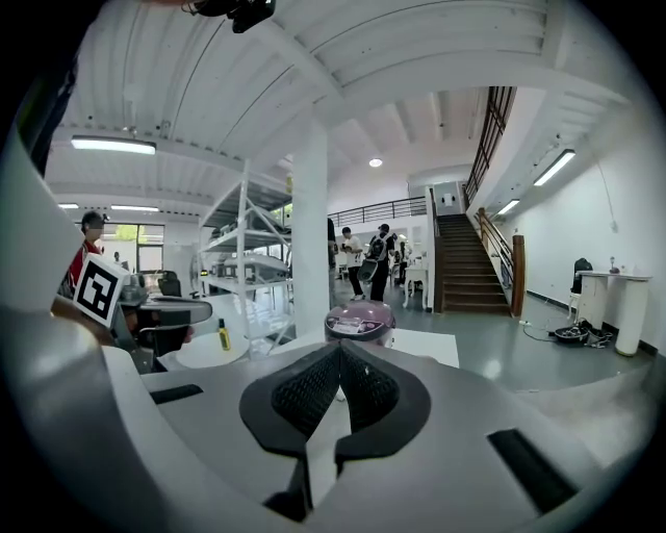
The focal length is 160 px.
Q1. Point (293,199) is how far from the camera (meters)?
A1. 1.32 m

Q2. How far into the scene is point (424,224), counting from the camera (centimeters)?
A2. 590 cm

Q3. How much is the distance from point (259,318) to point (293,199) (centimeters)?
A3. 124 cm

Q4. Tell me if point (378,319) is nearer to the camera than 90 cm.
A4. yes

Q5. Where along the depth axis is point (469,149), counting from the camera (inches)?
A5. 177 in

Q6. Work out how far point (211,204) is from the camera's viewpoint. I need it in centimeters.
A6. 312 cm

